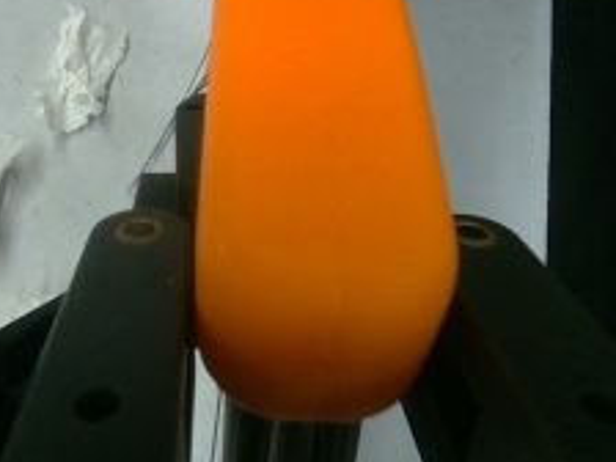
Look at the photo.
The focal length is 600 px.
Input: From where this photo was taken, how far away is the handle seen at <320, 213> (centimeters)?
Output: It's about 7.2 cm away.
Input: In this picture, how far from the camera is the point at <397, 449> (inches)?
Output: 8.0 in from the camera.
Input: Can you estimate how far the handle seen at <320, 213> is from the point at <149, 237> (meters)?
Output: It comes to 0.026 m.
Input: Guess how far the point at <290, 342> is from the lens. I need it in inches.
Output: The camera is 2.7 in from the point at <290, 342>.
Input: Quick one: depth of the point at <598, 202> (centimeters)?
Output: Roughly 33.8 cm.
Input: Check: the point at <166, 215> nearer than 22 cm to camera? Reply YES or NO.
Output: YES
